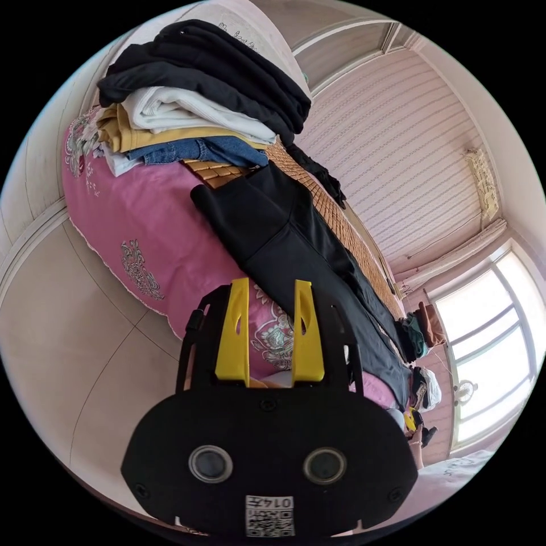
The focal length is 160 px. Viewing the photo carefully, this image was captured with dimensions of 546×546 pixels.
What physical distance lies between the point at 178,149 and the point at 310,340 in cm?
31.7

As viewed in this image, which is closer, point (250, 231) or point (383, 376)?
point (250, 231)

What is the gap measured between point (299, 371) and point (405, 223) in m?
2.85

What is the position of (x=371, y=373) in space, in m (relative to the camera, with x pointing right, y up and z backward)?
(0.269, -0.262, -0.353)

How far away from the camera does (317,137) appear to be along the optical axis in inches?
62.12

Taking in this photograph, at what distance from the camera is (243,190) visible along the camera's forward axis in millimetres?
254

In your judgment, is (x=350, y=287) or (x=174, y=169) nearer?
(x=174, y=169)

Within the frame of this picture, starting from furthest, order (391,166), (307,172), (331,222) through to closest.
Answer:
(391,166) > (307,172) > (331,222)

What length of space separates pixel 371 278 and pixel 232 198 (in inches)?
33.06

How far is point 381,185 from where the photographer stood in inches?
66.81

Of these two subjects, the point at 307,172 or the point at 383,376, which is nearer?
the point at 383,376

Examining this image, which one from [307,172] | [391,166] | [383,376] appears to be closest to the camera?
[383,376]

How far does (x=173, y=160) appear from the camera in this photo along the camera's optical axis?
0.626 ft

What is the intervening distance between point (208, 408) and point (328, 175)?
1569 millimetres

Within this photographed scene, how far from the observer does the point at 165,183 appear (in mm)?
184

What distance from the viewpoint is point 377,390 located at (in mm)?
375

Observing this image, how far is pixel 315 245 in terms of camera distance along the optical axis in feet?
1.15

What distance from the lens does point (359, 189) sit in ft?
6.09

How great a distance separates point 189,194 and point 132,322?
61.2cm

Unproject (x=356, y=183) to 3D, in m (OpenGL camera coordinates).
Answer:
(1.137, 1.316, -1.828)

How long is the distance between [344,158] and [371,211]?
2.792ft

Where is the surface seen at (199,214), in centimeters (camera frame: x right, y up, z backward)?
(-10.7, 9.3, -20.5)

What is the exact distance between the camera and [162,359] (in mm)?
515
